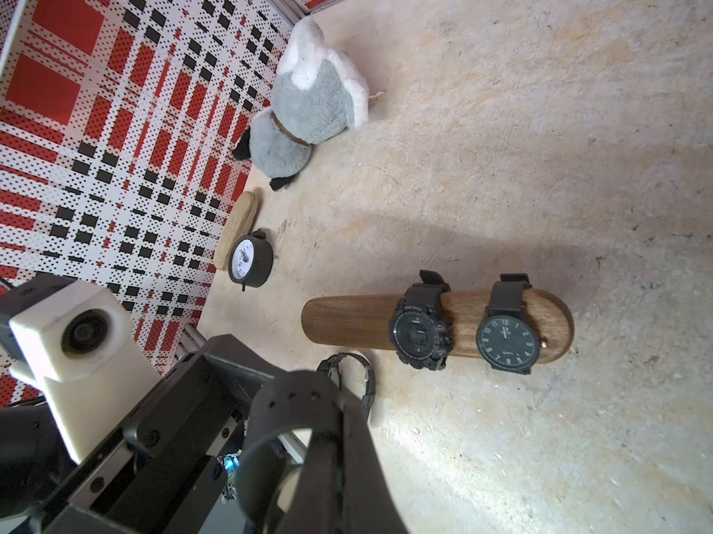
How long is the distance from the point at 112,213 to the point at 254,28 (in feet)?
1.560

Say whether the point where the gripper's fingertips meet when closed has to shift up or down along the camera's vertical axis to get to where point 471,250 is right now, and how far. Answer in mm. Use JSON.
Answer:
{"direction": "up", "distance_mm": 67}

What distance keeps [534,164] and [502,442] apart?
0.847 feet

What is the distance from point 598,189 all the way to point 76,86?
2.345ft

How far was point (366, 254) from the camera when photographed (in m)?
0.424

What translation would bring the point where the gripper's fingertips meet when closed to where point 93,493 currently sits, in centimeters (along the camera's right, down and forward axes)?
(-10.7, 4.1, 2.6)

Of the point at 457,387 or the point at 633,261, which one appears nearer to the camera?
the point at 633,261

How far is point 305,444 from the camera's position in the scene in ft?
0.286

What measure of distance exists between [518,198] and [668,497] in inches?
9.59

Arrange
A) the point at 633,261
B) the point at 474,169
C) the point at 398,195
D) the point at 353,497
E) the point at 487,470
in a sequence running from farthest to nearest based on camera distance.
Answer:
1. the point at 398,195
2. the point at 474,169
3. the point at 487,470
4. the point at 633,261
5. the point at 353,497

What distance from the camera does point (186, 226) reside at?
2.060 ft

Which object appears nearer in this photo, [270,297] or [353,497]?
[353,497]

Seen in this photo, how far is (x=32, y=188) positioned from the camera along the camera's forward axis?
43.2cm

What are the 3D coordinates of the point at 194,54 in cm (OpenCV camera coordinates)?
(-32.1, -39.1, 56.4)

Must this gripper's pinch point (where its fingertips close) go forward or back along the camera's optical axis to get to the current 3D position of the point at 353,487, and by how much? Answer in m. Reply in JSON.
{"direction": "back", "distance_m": 0.031}

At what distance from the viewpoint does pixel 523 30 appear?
1.178 ft

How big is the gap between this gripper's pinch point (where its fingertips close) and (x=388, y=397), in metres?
0.284

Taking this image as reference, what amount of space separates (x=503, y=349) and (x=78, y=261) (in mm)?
662

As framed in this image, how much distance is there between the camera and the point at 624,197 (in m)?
0.275

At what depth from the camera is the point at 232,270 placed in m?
0.543

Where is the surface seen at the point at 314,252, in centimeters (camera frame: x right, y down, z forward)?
(-6.9, -2.3, 48.5)

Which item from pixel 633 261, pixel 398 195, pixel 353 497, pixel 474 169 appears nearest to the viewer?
pixel 353 497

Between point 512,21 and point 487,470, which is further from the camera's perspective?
point 512,21

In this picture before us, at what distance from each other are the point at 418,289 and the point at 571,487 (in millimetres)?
190

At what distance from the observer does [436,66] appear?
419 millimetres

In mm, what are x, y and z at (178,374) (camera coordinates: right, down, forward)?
(-105, 59, 169)

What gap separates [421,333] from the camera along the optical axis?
0.251m
